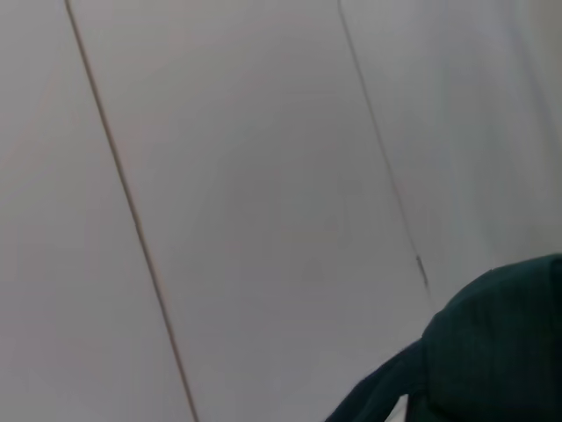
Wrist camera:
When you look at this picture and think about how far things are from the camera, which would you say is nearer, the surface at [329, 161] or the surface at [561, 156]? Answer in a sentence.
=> Between the surface at [329, 161] and the surface at [561, 156], the one that comes first in depth is the surface at [329, 161].
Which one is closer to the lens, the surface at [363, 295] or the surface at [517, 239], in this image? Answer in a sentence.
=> In the comparison between the surface at [363, 295] and the surface at [517, 239], the closer to the camera is the surface at [363, 295].
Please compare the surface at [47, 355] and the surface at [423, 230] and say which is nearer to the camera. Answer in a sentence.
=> Checking the surface at [47, 355] against the surface at [423, 230], the one with less depth is the surface at [47, 355].
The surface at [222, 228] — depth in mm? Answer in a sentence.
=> Along the camera's viewing axis, the surface at [222, 228] is 485 mm out.
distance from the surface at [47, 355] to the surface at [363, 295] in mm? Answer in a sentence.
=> As the crow flies, the surface at [47, 355] to the surface at [363, 295] is 346 mm.
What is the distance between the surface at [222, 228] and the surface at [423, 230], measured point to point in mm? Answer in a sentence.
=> The distance of the surface at [222, 228] from the surface at [423, 230] is about 340 mm.
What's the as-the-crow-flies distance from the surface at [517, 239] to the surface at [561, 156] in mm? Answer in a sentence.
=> A straight line from the surface at [517, 239] to the surface at [561, 156] would be 352 mm long.
